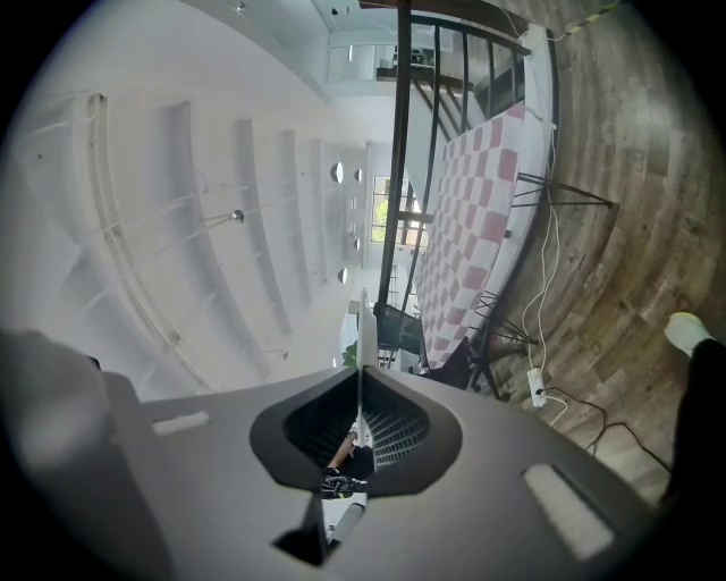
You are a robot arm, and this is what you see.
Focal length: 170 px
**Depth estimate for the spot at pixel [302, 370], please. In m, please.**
4.489 meters

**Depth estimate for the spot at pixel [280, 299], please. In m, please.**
4.585 meters

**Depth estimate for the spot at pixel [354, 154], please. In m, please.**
5.462 meters

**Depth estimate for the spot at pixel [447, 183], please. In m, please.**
0.765 meters

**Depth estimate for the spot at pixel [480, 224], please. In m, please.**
0.468 meters

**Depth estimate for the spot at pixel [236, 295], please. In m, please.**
3.051 meters

